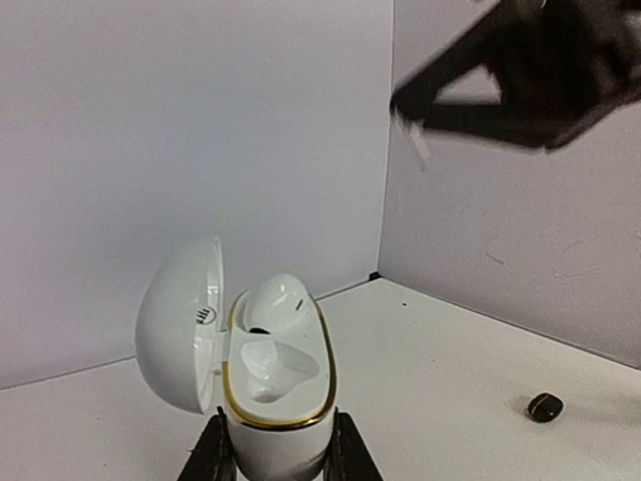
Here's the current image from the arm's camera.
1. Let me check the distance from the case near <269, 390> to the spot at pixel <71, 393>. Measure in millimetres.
576 mm
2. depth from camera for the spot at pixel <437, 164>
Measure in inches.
37 in
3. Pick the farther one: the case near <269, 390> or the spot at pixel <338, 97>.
the spot at pixel <338, 97>
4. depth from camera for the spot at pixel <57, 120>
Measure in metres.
0.47 m
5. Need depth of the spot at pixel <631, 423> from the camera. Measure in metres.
0.49 m
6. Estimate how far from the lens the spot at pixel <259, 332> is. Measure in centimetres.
9 cm
